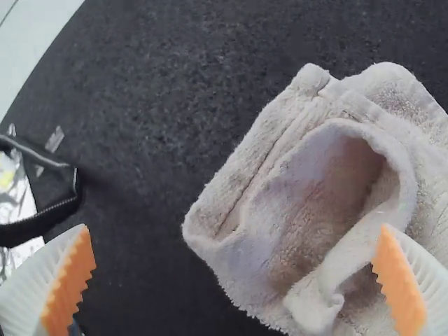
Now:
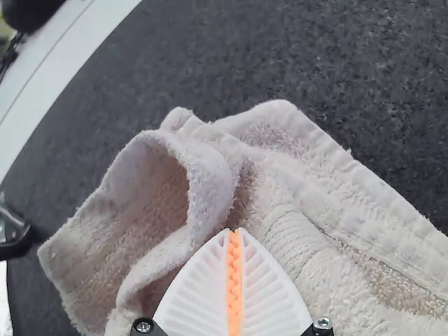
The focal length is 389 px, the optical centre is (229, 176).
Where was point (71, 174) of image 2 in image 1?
[117, 105]
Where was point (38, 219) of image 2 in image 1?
[76, 157]
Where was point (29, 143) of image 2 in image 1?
[41, 68]
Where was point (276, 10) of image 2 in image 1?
out of view
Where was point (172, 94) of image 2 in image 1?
[246, 25]
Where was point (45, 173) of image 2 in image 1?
[75, 103]
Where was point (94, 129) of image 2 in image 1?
[140, 55]
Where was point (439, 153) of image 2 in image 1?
out of view
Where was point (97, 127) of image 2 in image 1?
[145, 53]
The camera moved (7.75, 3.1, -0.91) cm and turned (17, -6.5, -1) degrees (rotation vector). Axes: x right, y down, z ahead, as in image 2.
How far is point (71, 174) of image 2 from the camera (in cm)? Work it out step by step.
Match in image 1: (117, 105)
Lens distortion: too large to triangulate
Estimated depth: about 29.2 cm
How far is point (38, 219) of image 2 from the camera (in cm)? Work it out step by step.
Match in image 1: (76, 157)
Lens distortion: too large to triangulate
Estimated depth: about 29.9 cm
